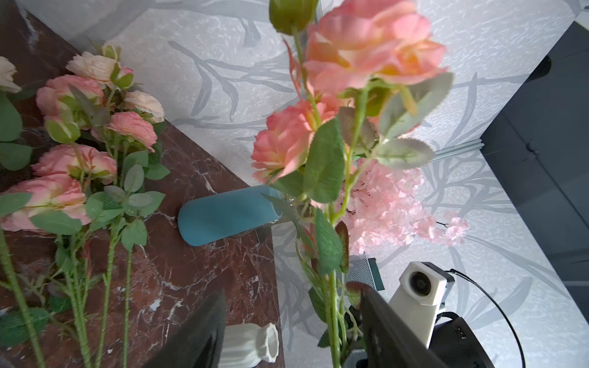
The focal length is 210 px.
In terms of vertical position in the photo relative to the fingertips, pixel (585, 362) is further down.
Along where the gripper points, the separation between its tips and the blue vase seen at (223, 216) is 0.28 m.
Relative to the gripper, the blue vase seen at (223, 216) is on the left.
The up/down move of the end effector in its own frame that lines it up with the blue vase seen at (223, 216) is 0.16 m down.
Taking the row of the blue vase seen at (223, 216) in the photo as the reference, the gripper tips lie below it.
